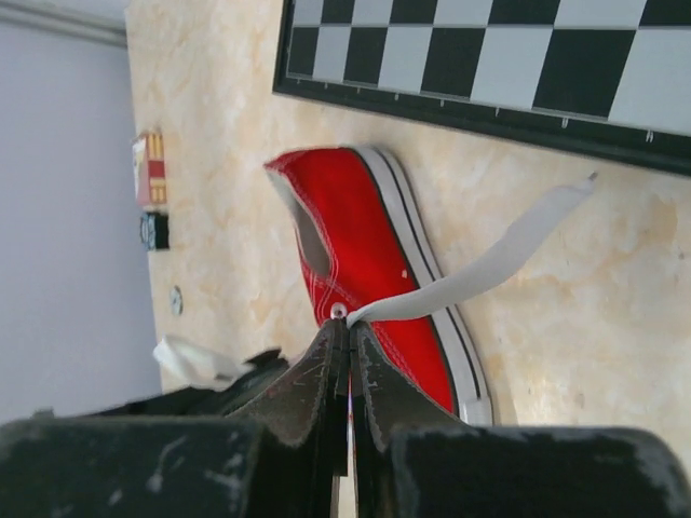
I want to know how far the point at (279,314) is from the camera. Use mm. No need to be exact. 438 millimetres
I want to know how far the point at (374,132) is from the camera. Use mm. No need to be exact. 325 millimetres
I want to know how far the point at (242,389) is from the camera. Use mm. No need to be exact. 260 millimetres
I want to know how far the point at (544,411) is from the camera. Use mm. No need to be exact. 241 millimetres
